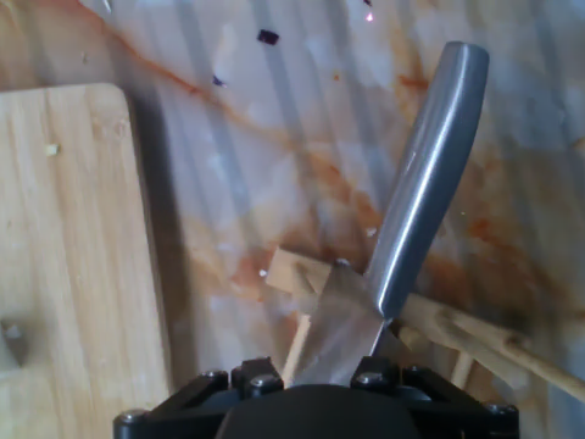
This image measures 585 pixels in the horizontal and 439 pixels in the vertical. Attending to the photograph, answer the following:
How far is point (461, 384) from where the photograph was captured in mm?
322

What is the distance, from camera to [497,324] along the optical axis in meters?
0.327

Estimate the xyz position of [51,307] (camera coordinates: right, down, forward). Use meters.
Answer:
(-0.120, 0.044, 0.286)

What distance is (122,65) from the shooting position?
0.301 metres

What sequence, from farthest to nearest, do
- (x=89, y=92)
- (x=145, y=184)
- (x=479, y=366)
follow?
(x=479, y=366)
(x=145, y=184)
(x=89, y=92)

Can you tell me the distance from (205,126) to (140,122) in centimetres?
3.4

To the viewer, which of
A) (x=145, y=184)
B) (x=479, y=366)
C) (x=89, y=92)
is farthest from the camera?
(x=479, y=366)

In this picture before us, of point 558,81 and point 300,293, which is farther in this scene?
point 558,81

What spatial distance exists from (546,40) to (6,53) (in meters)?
0.302

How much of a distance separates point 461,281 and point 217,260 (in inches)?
5.66

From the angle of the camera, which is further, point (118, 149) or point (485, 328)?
point (485, 328)

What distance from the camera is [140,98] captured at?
0.303m

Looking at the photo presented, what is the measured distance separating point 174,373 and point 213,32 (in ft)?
0.617

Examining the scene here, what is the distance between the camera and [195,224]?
12.14 inches

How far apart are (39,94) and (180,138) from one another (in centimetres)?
7.0

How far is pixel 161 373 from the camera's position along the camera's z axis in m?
0.292

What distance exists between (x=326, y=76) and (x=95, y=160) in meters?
0.131

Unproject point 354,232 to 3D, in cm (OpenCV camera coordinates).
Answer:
(3.6, 0.7, 31.6)

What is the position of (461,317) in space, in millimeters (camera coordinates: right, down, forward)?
(97, 57, 313)

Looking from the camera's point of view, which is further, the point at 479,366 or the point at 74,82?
the point at 479,366

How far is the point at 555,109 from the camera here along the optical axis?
1.063 feet

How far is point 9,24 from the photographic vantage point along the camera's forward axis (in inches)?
11.62

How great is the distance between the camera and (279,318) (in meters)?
0.314
